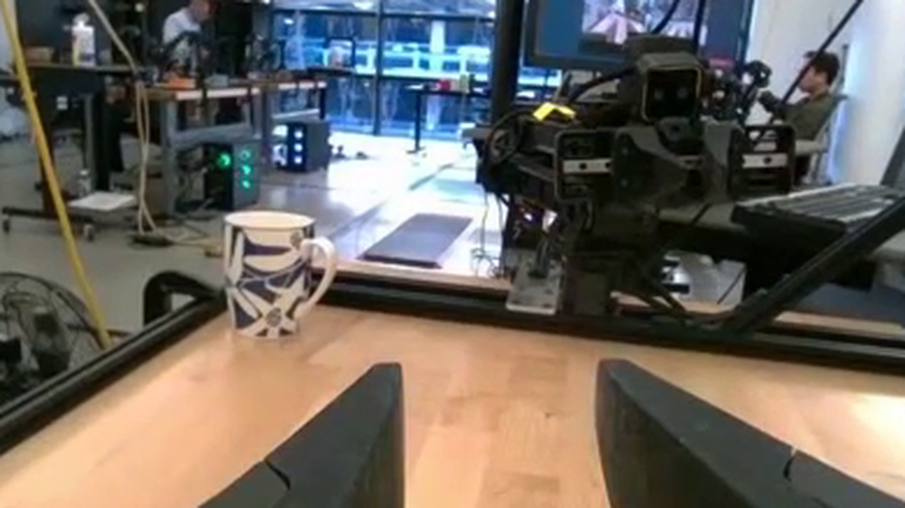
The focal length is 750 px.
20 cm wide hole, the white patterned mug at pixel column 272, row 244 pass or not Yes.
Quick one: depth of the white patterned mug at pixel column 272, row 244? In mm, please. 658 mm.
